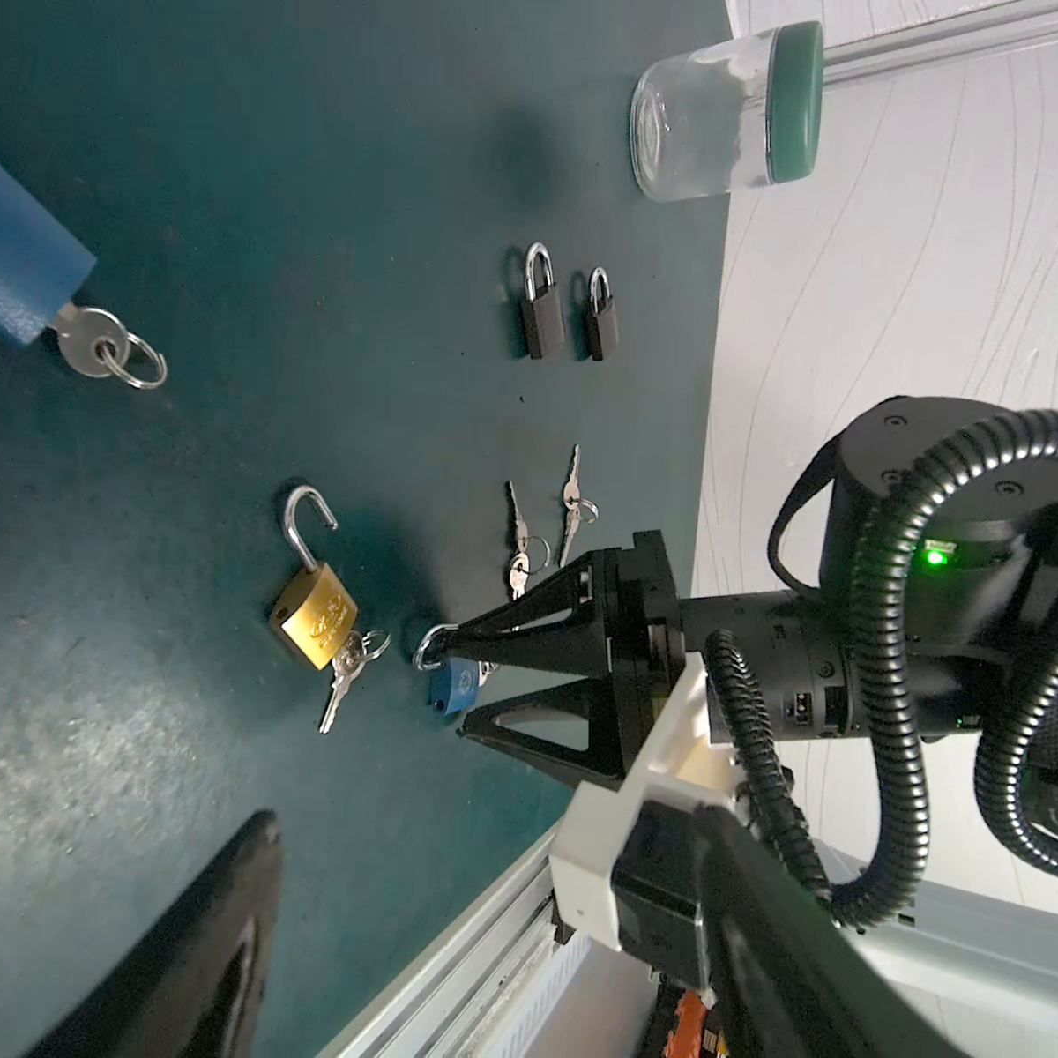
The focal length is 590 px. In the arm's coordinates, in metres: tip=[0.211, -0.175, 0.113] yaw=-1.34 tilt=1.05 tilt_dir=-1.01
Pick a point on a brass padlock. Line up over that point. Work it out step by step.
Brass padlock: pixel (316, 607)
Going straight down, the gripper lands at: (109, 683)
Error right in the image ~ 0.058 m
Error up in the image ~ 0.003 m
Image right, in the arm's axes = (cos(yaw), sin(yaw)) = (cos(-1.34), sin(-1.34)) = (0.229, -0.973)
Image up, in the arm's axes = (-sin(yaw), cos(yaw)) = (0.973, 0.229)
Move = error right * image right + error up * image up = 0.058 * (0.229, -0.973) + 0.003 * (0.973, 0.229) = (0.016, -0.056) m
Goal = tip + move = (0.211, -0.175) + (0.016, -0.056) = (0.227, -0.231) m
Length of the move = sqrt(0.016**2 + (-0.056)**2) = 0.058 m
Lined up already (within 0.02 m)? 0.058 >= 0.02, so no
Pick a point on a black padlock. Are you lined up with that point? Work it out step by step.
Black padlock: pixel (599, 321)
Going straight down, the gripper lands at: (109, 683)
Error right in the image ~ 0.294 m
Error up in the image ~ 0.107 m
Image right, in the arm's axes = (cos(yaw), sin(yaw)) = (cos(-1.34), sin(-1.34)) = (0.229, -0.973)
Image up, in the arm's axes = (-sin(yaw), cos(yaw)) = (0.973, 0.229)
Move = error right * image right + error up * image up = 0.294 * (0.229, -0.973) + 0.107 * (0.973, 0.229) = (0.171, -0.262) m
Goal = tip + move = (0.211, -0.175) + (0.171, -0.262) = (0.382, -0.437) m
Length of the move = sqrt(0.171**2 + (-0.262)**2) = 0.313 m
Lined up (within 0.02 m)? 0.313 >= 0.02, so no
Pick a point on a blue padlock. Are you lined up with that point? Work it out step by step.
Blue padlock: pixel (458, 681)
Going straight down, the gripper lands at: (109, 683)
Error right in the image ~ 0.139 m
Error up in the image ~ -0.054 m
Image right, in the arm's axes = (cos(yaw), sin(yaw)) = (cos(-1.34), sin(-1.34)) = (0.229, -0.973)
Image up, in the arm's axes = (-sin(yaw), cos(yaw)) = (0.973, 0.229)
Move = error right * image right + error up * image up = 0.139 * (0.229, -0.973) + (-0.054) * (0.973, 0.229) = (-0.021, -0.148) m
Goal = tip + move = (0.211, -0.175) + (-0.021, -0.148) = (0.190, -0.323) m
Length of the move = sqrt((-0.021)**2 + (-0.148)**2) = 0.149 m
Lined up (within 0.02 m)? 0.149 >= 0.02, so no
